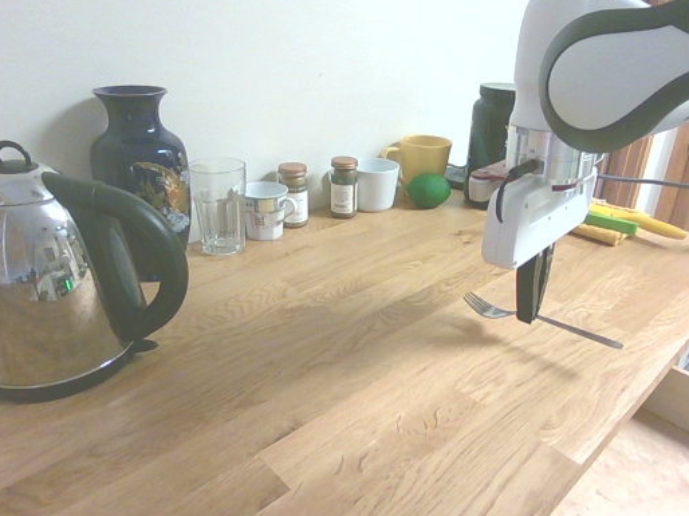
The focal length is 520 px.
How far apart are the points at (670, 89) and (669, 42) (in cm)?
2.9
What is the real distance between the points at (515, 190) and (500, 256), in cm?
6.3
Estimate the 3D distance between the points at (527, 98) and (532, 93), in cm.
0.8
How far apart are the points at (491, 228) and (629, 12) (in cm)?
21.1
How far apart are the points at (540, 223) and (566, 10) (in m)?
0.195
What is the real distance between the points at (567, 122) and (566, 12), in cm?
13.3
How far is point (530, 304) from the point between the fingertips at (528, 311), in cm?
1.8
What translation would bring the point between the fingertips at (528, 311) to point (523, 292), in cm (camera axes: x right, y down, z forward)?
-1.1, -2.3, -1.7
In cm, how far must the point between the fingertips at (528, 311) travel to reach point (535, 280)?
5.3
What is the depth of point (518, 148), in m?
0.519
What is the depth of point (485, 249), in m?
0.507
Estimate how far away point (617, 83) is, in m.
0.356
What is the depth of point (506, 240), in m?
0.491
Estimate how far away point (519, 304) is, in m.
0.608
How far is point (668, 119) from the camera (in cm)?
39.4
